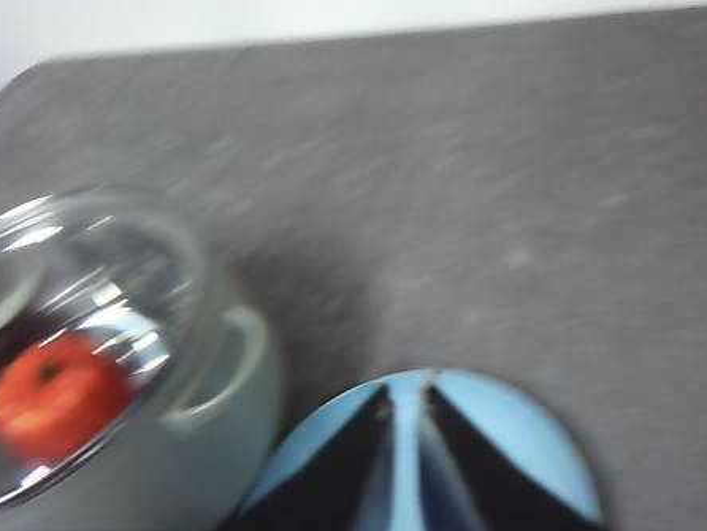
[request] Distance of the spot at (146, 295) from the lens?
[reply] 53cm
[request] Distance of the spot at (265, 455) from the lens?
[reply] 45cm
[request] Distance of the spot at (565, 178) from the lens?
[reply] 57cm
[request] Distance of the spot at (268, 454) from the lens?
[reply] 45cm
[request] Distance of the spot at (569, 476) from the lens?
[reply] 39cm
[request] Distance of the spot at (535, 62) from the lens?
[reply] 69cm
